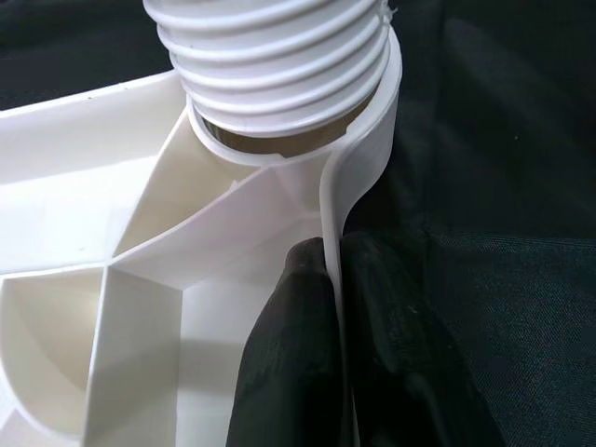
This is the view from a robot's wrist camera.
Question: Give me the depth of the spot at pixel (74, 13). [meters] Leave out the unit.
Answer: 0.211

Question: Find the distance between the spot at pixel (364, 245) and the spot at pixel (74, 13). [meters] Leave out the unit.
Answer: 0.230

Question: How much further from the lens than the spot at pixel (534, 322) is the spot at pixel (426, 105)? [meters] Leave out the unit.
Answer: 0.028

Question: how far between the spot at pixel (426, 105) and the spot at pixel (177, 232)
[meters] Leave out the unit.
Answer: 0.096

Question: Along the viewing direction, how far away is the spot at pixel (194, 297)? [meters] Leave out the unit.
Answer: 0.136

Question: So how far is the spot at pixel (509, 404) from the spot at pixel (194, 297)? [meters] Leave out the unit.
Answer: 0.105

Question: What's the camera depth reading for the spot at pixel (364, 245)? [meters] Leave out the unit.
Answer: 0.078

